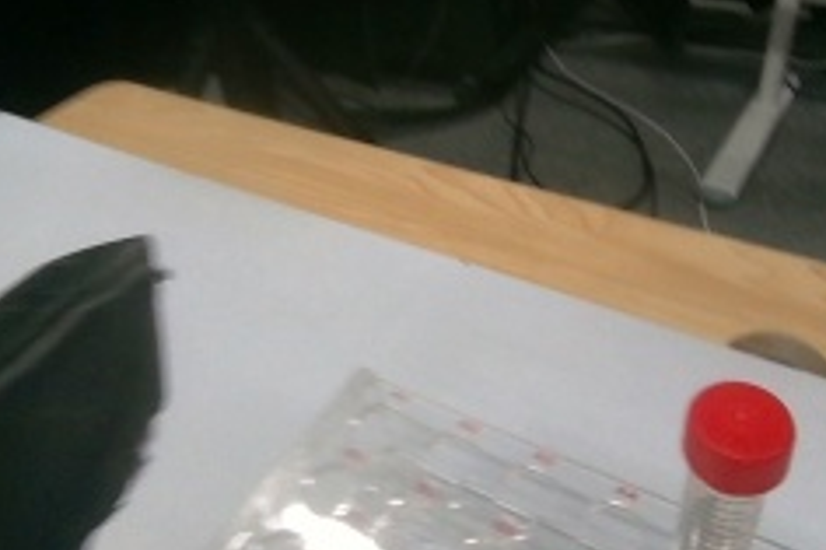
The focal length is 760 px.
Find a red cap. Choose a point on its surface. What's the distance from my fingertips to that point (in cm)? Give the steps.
Where the fingertips would meet: at (499, 271), depth ≈ 11.2 cm
Red cap: at (743, 429), depth ≈ 14.9 cm
Forward = object depth - fingertip depth = 14.9 - 11.2 = 3.7 cm
Right of the fingertips ≈ 5.1 cm
Down from the fingertips ≈ 3.3 cm
Straight-line distance = √(forward² + right² + down²) = √(3.7² + 5.1² + 3.3²) = 7.1 cm
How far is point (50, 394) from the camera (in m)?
0.066
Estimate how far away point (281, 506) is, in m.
0.209
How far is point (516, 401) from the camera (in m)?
0.316
